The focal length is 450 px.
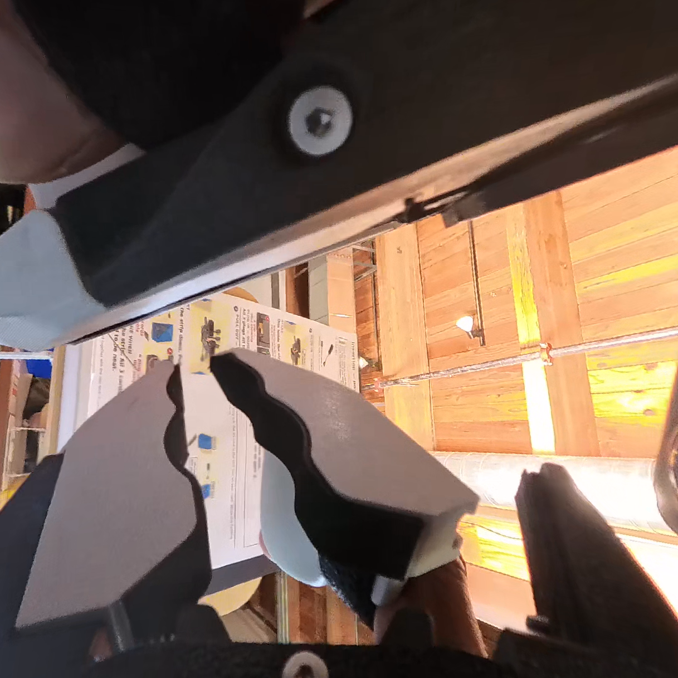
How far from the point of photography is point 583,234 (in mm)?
2779

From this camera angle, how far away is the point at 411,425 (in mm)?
3531

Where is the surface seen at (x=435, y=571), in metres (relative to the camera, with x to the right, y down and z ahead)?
(0.016, 0.041, 0.081)

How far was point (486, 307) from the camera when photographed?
10.947 ft

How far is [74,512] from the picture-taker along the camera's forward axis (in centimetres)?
6.6

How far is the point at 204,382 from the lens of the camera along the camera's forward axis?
0.45 meters

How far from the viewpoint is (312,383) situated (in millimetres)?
113

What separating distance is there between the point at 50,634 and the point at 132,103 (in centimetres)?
6.5

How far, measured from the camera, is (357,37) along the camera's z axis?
0.119 ft

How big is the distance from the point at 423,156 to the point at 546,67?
0.034 ft

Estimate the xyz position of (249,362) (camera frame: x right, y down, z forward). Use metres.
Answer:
(-0.024, 0.006, 0.117)

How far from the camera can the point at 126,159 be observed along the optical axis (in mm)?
53

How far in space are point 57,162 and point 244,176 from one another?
0.03 metres

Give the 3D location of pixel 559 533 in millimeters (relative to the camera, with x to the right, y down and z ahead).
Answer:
(34, 30, 73)

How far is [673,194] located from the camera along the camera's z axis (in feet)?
7.91
